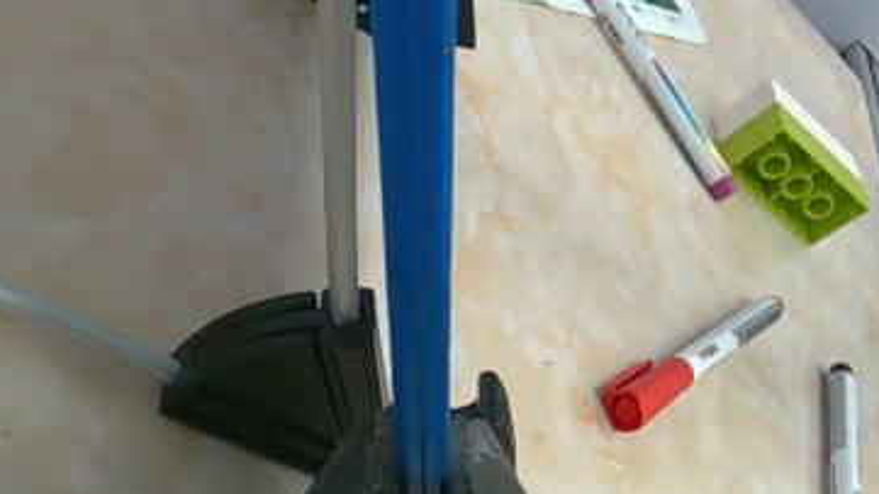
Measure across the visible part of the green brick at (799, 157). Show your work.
Real size ≈ 4.0 cm
Opposite edges: (758, 199), (825, 132)
Size in the image = √((825 - 758)² + (199 - 132)²) = 95 px
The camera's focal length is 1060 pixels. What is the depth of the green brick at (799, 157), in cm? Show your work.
Depth = focal length × real size / size in the image = 1060 × 4.0 / 95 = 44.6 cm
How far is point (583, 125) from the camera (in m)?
0.381
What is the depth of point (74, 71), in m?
0.219
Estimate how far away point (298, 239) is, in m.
0.242
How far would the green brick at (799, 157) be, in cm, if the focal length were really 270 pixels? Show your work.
Depth = focal length × real size / size in the image = 270 × 4.0 / 95 = 11.4 cm
